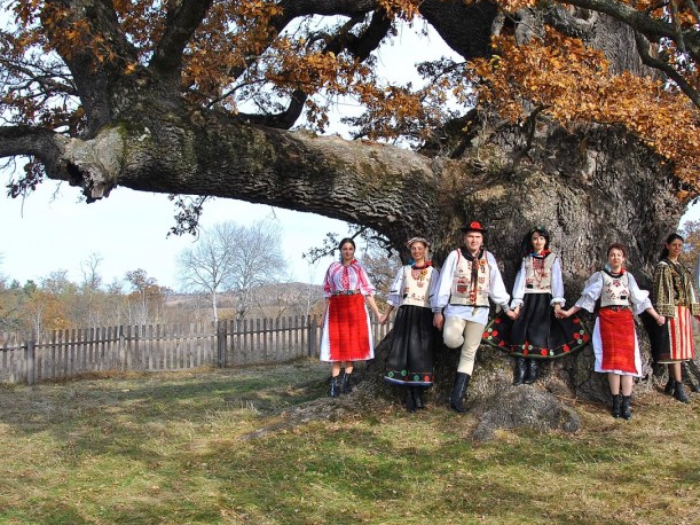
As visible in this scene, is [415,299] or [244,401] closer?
[415,299]

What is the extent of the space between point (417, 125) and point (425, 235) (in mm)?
2428

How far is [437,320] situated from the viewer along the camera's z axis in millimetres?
7805

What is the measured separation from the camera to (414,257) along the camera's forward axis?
8.25 m

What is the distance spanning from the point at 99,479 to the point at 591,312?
4991 millimetres

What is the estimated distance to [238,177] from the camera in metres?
7.36

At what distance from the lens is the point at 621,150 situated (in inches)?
342

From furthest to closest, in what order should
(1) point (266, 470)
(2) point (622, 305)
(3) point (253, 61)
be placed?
(3) point (253, 61) → (2) point (622, 305) → (1) point (266, 470)

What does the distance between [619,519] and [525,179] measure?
14.9ft

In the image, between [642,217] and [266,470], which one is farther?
[642,217]

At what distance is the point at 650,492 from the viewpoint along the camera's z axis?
4999 mm

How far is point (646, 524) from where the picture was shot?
4.41 meters

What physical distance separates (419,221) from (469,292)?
1.17m

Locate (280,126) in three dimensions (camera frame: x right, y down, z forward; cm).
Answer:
(-92, -178, 984)

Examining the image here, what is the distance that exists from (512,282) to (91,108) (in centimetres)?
472

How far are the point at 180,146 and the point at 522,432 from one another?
406cm

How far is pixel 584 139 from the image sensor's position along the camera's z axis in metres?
8.50

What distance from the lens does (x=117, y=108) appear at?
702 centimetres

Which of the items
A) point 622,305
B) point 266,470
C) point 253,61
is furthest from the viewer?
point 253,61

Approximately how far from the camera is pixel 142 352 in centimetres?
1796

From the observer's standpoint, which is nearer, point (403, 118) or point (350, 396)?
point (350, 396)

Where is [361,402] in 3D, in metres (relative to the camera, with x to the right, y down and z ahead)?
(0.12, 1.48, 7.91)

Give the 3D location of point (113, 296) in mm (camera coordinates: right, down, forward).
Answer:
(-21316, 3052, 68325)
